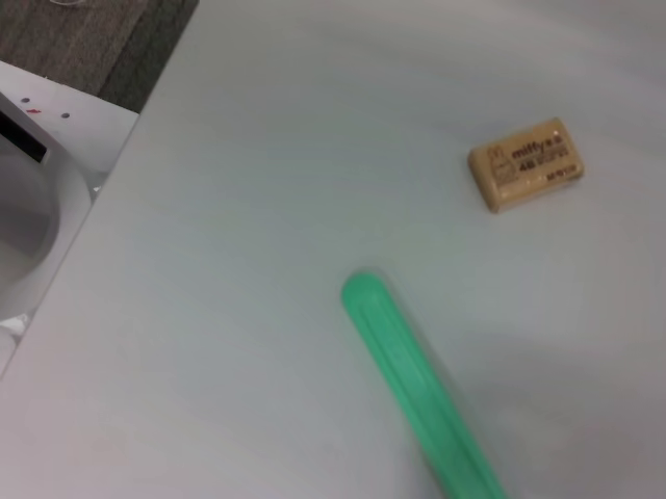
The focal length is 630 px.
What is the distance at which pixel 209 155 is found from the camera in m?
0.226

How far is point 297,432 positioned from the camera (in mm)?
202

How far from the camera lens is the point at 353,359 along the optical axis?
8.15 inches

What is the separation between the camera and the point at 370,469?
0.651 ft

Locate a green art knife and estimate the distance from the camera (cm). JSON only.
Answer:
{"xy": [416, 386], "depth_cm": 19.8}

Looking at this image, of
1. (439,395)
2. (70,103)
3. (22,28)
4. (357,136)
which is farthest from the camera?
(22,28)

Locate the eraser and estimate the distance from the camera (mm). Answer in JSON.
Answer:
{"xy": [522, 162], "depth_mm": 209}

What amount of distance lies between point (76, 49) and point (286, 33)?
0.930 meters

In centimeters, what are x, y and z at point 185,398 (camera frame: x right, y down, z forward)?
(-5.0, 4.8, 20.6)

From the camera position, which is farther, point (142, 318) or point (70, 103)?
point (70, 103)

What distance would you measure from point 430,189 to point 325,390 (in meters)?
0.078

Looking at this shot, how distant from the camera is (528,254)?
0.213 m

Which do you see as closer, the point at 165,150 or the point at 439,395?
the point at 439,395

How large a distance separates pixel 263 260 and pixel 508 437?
9.8 cm

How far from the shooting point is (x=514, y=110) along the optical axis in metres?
0.226

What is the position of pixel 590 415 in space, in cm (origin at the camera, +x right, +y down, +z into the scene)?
(7.9, 5.2, 20.0)

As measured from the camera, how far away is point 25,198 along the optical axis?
0.598 meters

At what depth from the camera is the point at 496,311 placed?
20.9cm

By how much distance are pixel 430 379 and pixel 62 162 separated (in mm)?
560
